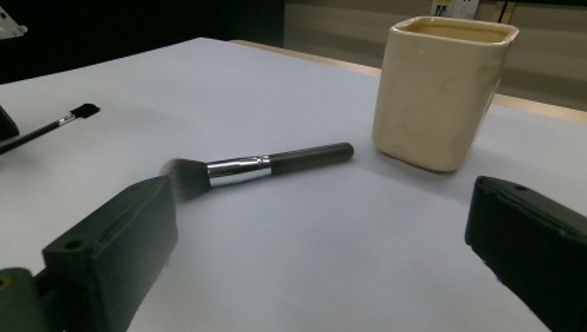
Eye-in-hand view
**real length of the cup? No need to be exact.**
It measures roughly 132 mm.

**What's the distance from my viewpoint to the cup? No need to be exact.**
Estimated at 204 mm.

